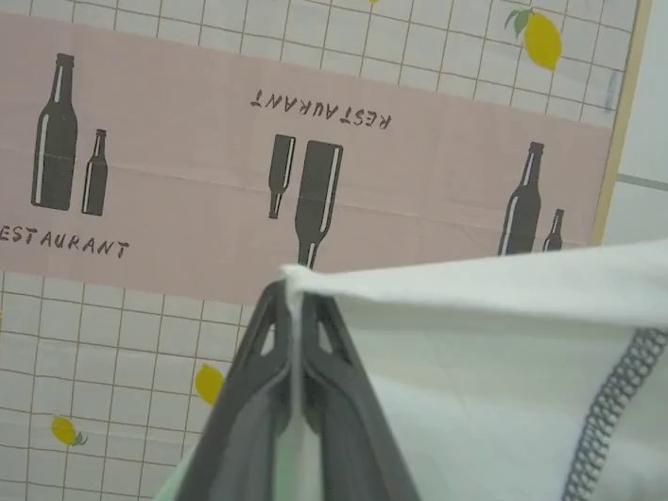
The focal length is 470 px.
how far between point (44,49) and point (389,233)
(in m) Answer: 0.477
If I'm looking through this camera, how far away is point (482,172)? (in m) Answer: 0.643
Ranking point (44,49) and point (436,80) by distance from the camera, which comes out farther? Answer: point (436,80)
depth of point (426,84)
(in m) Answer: 0.614
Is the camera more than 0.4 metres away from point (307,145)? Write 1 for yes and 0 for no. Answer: 1
